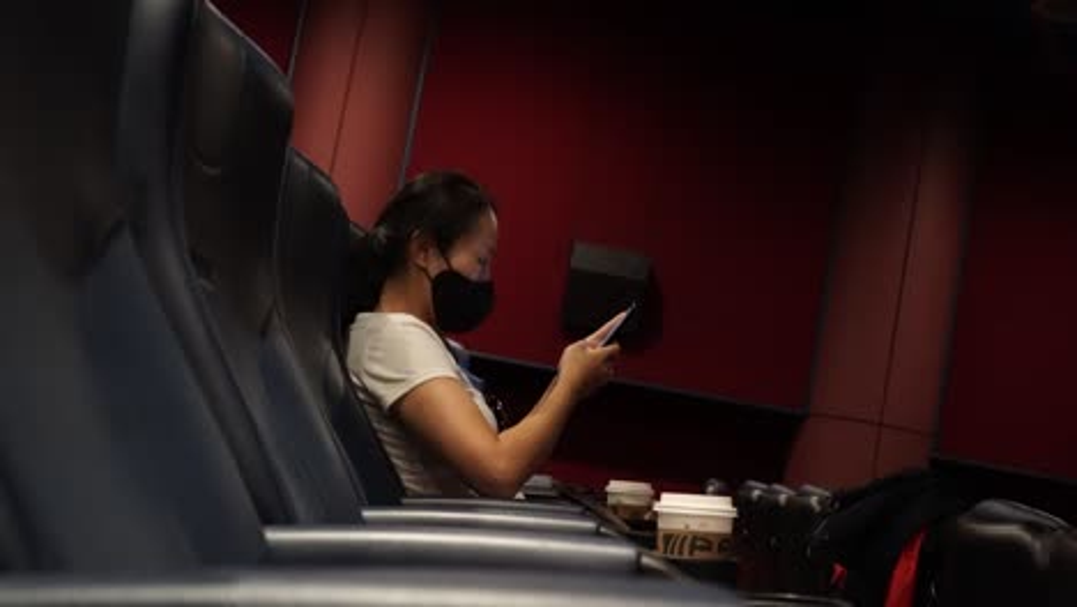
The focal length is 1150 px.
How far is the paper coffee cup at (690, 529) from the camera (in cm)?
156.0
